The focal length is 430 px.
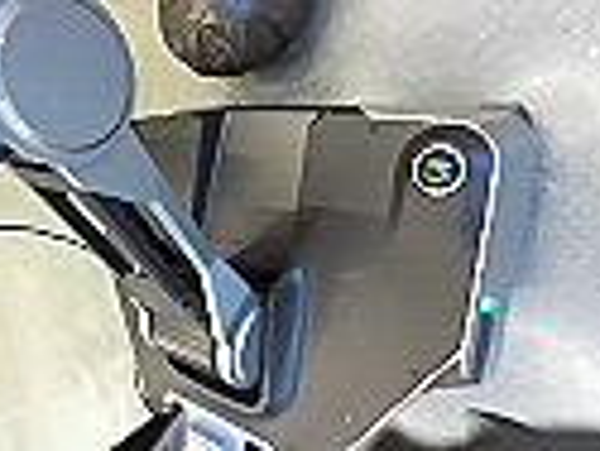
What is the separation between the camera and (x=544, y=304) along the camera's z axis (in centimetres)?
68.4

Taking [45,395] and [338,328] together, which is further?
[45,395]

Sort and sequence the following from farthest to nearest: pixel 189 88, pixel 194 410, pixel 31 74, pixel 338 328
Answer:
pixel 189 88 → pixel 194 410 → pixel 338 328 → pixel 31 74

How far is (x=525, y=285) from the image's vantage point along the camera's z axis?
692mm

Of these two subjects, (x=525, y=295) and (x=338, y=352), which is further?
(x=525, y=295)

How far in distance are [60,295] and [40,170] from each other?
1342 mm

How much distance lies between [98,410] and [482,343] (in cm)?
135.3

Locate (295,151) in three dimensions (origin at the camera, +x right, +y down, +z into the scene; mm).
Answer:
(-7, -105, 610)

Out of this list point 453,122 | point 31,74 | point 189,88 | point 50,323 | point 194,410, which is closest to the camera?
point 31,74

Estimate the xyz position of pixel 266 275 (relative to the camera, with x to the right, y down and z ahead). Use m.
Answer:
(-0.049, 0.072, 0.618)

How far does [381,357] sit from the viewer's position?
0.510 metres

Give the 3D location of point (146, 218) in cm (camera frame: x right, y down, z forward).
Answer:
(-14.4, -0.7, 39.8)

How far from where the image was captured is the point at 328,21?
31.27 inches

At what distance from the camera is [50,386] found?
1567 millimetres

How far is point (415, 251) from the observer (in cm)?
48.8

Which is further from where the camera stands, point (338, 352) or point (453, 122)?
point (338, 352)

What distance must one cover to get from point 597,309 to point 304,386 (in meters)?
0.437

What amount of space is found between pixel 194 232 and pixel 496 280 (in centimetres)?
34.2

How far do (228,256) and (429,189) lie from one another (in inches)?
12.61

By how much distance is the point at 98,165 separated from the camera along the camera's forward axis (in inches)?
12.10

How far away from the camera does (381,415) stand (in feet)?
1.681

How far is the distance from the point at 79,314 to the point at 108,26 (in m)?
1.323

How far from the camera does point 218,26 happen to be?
72.1cm
